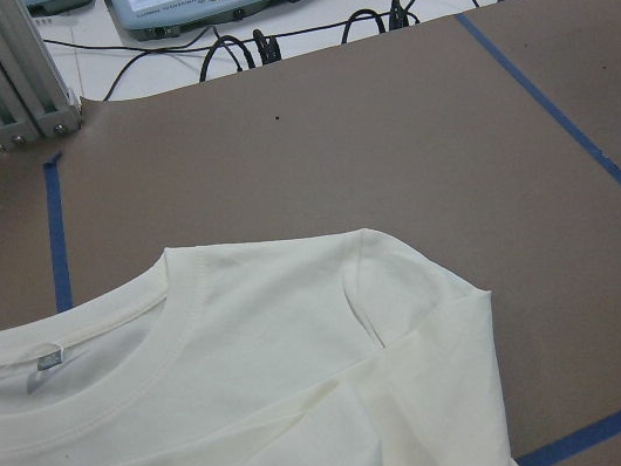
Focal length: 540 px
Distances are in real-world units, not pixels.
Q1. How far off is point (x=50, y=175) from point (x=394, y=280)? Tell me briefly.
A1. It comes to 28.7 cm.

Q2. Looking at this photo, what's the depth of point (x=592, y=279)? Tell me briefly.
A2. About 34.3 cm from the camera.

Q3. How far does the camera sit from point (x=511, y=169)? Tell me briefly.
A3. 41.1 cm from the camera.

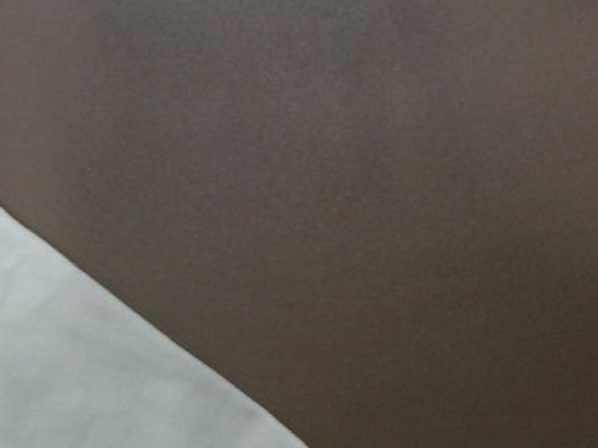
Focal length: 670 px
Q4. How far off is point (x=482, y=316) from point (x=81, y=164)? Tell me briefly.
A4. It comes to 11.9 cm.

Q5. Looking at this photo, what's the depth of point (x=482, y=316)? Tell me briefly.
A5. About 18.4 cm from the camera.

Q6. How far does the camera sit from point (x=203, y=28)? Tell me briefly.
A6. 19.2 cm from the camera.

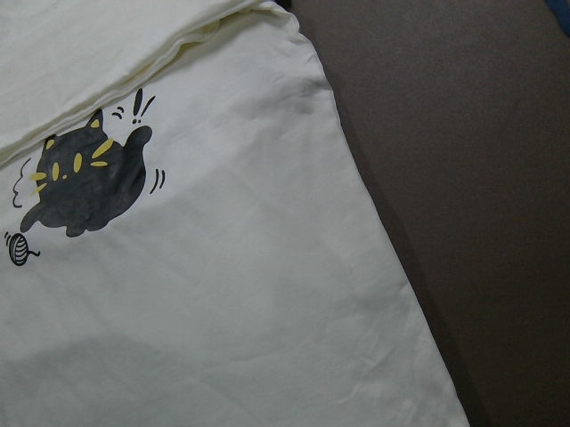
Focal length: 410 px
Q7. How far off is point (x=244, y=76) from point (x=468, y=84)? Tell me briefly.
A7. It comes to 16.4 cm.

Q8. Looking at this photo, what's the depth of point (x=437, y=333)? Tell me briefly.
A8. About 23.4 cm from the camera.

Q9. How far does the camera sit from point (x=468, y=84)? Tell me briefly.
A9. 25.7 cm from the camera.

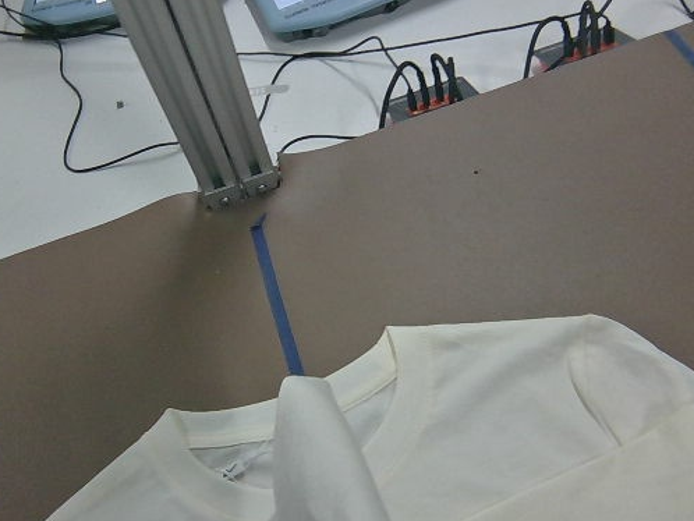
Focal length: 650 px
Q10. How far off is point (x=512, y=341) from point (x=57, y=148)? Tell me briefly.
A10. It comes to 59.4 cm.

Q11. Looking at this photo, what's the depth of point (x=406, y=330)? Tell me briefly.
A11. About 46.7 cm from the camera.

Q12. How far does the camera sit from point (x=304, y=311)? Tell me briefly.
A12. 48.9 cm from the camera.

